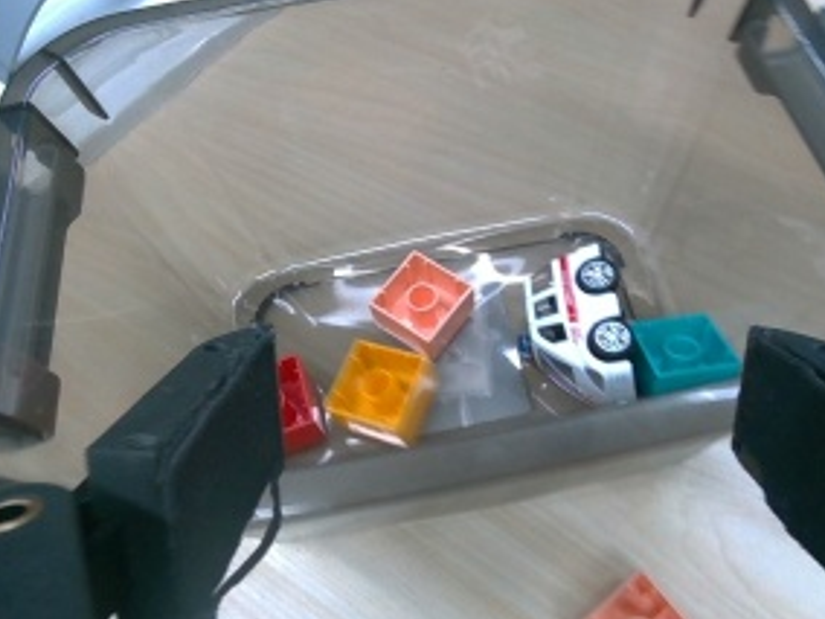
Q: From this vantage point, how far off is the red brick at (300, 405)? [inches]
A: 9.7 inches from the camera.
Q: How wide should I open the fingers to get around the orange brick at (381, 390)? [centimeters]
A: The orange brick at (381, 390): about 3.9 centimeters.
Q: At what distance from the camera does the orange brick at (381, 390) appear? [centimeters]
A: Around 24.7 centimeters.
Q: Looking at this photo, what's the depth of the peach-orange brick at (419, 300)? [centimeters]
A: Around 26.9 centimeters.
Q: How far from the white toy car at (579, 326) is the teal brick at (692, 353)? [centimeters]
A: ~4.6 centimeters
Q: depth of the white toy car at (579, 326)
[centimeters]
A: Maybe 23.6 centimeters.
